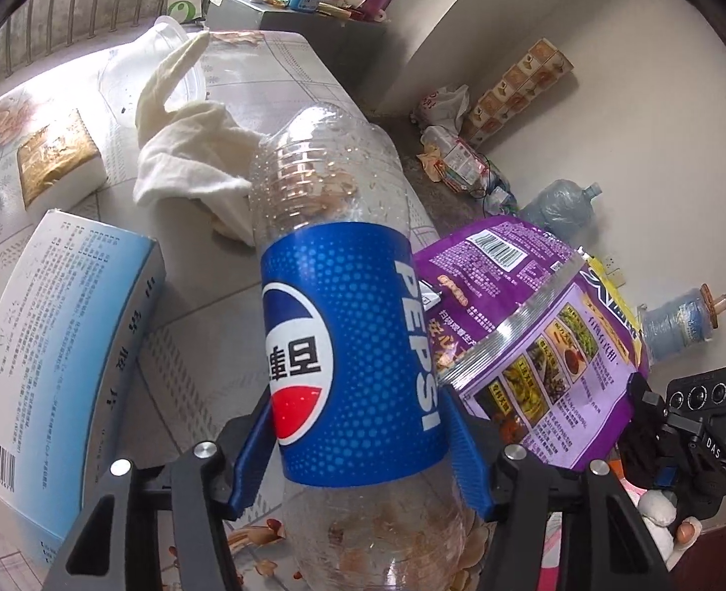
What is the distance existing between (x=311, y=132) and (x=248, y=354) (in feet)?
0.373

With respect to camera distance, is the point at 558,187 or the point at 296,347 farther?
the point at 558,187

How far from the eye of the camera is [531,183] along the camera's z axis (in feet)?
4.486

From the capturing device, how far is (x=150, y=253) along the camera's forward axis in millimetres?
112

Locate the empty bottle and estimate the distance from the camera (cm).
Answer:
(351, 361), 8.9 cm

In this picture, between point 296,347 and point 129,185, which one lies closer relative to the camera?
point 296,347

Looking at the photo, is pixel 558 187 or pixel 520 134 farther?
pixel 520 134

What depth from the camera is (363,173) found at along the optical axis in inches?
4.45

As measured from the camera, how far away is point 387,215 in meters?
0.111

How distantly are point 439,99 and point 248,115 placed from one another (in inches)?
50.20

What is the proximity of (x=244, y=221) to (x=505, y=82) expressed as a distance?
147.6cm

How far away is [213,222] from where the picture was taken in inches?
6.61

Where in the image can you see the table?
[192,326]

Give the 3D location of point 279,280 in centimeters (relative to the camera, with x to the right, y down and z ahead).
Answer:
(-2.8, -0.5, 10.1)

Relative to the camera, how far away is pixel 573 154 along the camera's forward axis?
3.683 ft

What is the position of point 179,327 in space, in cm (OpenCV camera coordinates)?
(-9.7, 1.6, 14.1)

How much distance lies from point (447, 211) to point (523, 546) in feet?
3.837

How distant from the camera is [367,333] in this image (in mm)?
92

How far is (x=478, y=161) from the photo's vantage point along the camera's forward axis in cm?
119.0
